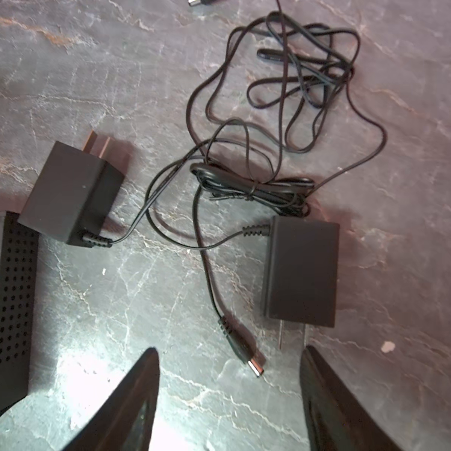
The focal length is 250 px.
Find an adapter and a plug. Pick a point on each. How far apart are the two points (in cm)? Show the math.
Adapter: at (301, 259), depth ≈ 12.9 cm
Plug: at (76, 188), depth ≈ 14.2 cm
Gap in the image plane ≈ 12.7 cm
Depth gap = 14.2 − 12.9 = 1.3 cm
Total distance = √(gap in the image plane² + depth gap²) = √(12.7² + 1.3²) = 12.8 cm
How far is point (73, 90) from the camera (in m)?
0.183
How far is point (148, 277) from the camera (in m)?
0.157
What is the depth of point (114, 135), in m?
0.175
